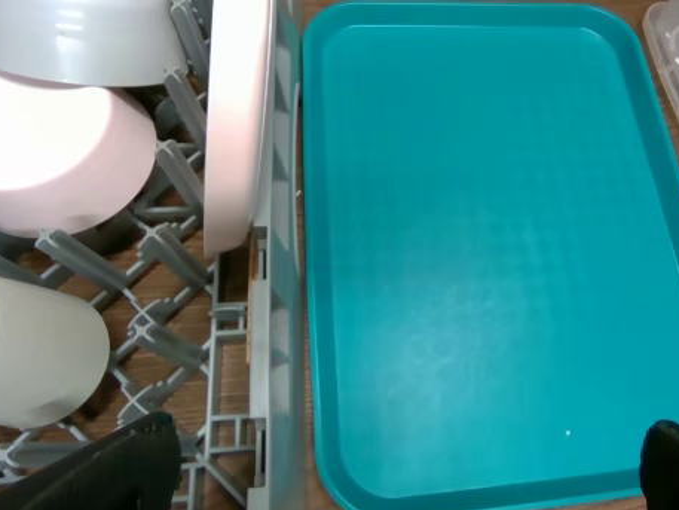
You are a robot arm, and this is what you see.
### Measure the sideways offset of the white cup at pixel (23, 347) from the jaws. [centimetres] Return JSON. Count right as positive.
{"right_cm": -17.9}

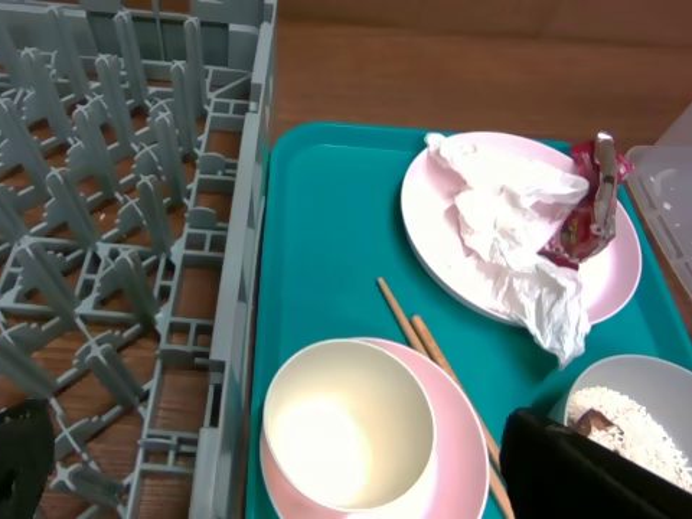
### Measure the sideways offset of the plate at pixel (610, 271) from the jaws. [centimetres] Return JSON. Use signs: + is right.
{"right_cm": 25.4}

